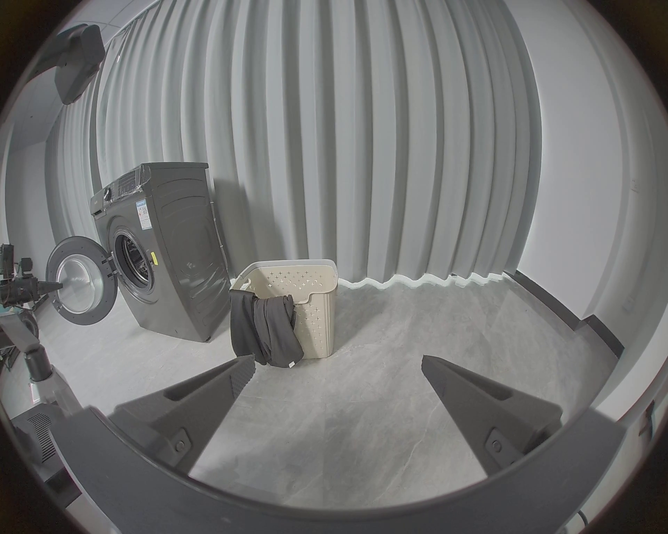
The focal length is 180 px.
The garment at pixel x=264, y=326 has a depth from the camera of 554 mm.
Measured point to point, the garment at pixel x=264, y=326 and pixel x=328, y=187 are 794 mm apart.
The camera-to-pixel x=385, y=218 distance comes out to 1034 mm.
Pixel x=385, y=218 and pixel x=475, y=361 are 883 mm apart.
